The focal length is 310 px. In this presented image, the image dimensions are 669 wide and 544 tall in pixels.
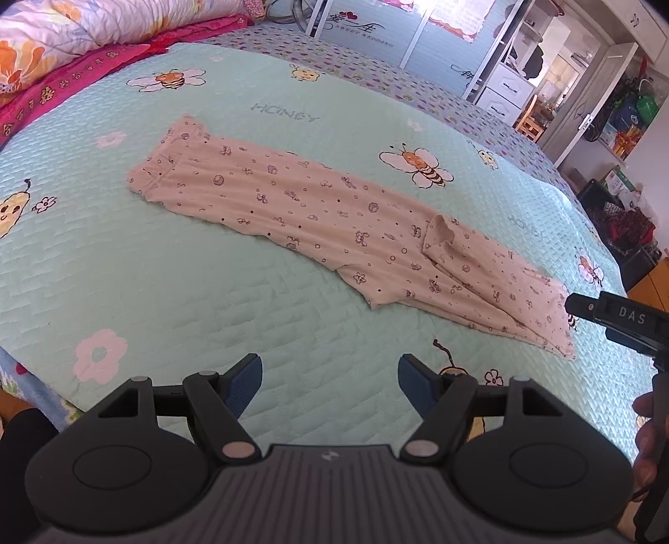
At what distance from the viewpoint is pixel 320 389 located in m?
0.243

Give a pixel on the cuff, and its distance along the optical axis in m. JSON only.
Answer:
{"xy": [439, 228], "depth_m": 0.409}

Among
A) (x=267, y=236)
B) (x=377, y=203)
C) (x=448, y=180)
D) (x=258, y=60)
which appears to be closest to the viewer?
(x=267, y=236)

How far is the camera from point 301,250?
314 mm

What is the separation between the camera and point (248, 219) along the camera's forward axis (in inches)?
12.34

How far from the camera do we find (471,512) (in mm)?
39

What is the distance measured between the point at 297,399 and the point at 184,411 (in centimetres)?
15.7

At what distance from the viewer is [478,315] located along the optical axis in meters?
0.337

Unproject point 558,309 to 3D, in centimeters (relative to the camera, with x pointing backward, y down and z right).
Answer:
(-41.4, 4.4, 38.2)

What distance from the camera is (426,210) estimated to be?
43.2cm

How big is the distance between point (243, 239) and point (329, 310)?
114 mm

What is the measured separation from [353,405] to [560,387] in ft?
1.055

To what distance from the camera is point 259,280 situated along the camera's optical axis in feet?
0.939

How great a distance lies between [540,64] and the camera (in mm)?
1792

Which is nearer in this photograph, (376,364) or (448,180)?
(376,364)

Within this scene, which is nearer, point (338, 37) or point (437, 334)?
point (437, 334)

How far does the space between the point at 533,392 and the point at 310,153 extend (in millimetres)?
450

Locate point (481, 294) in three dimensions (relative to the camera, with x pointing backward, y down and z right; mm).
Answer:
(-363, 15, 194)

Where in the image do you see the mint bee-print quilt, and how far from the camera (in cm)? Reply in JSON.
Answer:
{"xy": [176, 301], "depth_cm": 24.4}
